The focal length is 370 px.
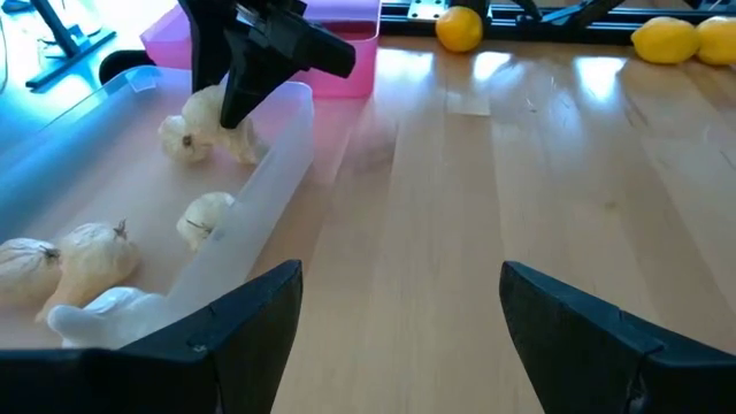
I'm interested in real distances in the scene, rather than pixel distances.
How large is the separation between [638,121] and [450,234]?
259mm

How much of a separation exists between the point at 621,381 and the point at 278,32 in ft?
0.838

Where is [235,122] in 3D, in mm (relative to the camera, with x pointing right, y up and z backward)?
(-109, 71, -298)

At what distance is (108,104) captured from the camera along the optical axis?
1.118 ft

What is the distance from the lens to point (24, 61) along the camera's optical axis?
235.2 cm

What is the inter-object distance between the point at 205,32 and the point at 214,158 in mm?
110

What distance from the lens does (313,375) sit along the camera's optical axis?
0.221 meters

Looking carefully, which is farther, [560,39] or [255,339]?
[560,39]

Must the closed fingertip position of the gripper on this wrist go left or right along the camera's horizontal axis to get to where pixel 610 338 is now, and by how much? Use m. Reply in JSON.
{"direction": "right", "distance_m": 0.033}

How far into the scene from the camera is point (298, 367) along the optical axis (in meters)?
0.224

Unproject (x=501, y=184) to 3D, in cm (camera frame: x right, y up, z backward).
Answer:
(11.4, 2.3, -32.4)

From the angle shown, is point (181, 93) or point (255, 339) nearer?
point (255, 339)

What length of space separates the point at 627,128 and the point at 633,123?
11mm

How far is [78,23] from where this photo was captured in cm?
276.2

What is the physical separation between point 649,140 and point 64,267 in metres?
0.496

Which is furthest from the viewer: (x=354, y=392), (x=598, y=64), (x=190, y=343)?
(x=598, y=64)

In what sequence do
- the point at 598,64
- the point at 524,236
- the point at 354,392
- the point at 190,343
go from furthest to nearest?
the point at 598,64
the point at 524,236
the point at 354,392
the point at 190,343

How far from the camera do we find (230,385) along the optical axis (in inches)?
2.60

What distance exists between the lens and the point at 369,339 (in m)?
0.234

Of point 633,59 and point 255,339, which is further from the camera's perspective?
point 633,59

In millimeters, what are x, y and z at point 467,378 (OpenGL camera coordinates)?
(56, -98, -217)

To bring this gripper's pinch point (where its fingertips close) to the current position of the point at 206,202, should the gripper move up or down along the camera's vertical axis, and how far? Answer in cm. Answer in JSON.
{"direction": "up", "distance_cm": 2.4}

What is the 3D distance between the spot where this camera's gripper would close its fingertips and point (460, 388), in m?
0.139

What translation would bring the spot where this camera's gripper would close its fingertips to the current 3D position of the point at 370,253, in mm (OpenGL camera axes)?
(-10, -13, -169)

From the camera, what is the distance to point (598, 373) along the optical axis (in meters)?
0.071

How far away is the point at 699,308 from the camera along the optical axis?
0.792 feet

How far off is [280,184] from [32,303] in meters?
0.180
